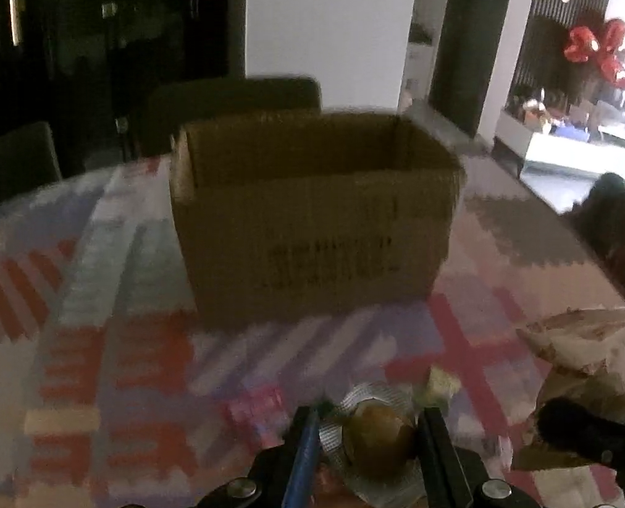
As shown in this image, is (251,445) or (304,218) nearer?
(251,445)

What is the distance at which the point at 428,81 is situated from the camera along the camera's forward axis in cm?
333.0

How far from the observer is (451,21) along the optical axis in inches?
112.05

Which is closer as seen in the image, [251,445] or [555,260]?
[251,445]

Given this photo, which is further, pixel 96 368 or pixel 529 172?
pixel 529 172

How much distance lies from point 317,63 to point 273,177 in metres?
1.091

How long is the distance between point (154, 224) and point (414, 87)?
11.496ft

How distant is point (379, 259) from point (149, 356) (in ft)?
0.760

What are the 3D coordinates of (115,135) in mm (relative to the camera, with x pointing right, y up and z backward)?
(-840, 529, -1411)

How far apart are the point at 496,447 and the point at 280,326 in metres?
0.221

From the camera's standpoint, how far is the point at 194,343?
1.115 ft

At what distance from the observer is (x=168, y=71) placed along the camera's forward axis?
129.0cm

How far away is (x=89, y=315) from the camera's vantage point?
367mm

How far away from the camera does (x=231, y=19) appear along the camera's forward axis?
113.0 centimetres

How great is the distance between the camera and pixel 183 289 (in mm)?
395

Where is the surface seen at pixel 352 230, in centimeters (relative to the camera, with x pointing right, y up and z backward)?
(3.2, 1.9, -30.0)

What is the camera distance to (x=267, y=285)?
321 millimetres

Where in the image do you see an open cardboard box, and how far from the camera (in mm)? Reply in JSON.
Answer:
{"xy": [311, 211], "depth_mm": 280}
